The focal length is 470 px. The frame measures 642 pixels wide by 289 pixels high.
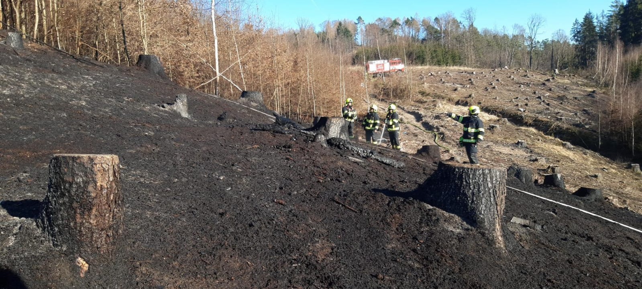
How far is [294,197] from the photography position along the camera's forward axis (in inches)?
213

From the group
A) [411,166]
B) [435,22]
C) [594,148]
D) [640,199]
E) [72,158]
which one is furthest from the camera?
[435,22]

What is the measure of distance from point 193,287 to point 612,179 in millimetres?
15893

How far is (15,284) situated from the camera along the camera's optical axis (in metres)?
3.21

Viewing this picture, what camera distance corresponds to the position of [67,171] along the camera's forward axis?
345cm

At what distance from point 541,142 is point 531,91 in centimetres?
1108

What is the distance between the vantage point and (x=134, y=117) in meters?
8.18

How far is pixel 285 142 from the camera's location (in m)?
7.70

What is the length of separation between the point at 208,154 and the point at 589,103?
26.2m

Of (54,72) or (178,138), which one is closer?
(178,138)

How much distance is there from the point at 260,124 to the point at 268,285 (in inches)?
213

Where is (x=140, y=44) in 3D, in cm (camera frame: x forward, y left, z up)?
(1423, 548, 303)

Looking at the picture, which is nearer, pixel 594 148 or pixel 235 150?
pixel 235 150

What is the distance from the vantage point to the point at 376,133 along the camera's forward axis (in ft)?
52.1

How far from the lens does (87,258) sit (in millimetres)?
3586

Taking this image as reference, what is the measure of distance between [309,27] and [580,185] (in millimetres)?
13644

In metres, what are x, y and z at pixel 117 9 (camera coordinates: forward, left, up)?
(13.13, 5.71, 3.77)

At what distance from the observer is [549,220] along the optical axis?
248 inches

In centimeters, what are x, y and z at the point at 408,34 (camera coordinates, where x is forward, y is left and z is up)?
(4875, -910, 1139)

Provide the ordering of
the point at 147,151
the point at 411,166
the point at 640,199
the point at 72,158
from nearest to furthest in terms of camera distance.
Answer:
1. the point at 72,158
2. the point at 147,151
3. the point at 411,166
4. the point at 640,199

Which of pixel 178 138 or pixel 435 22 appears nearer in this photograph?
pixel 178 138

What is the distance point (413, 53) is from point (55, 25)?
32.3 metres

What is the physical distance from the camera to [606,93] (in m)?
28.4
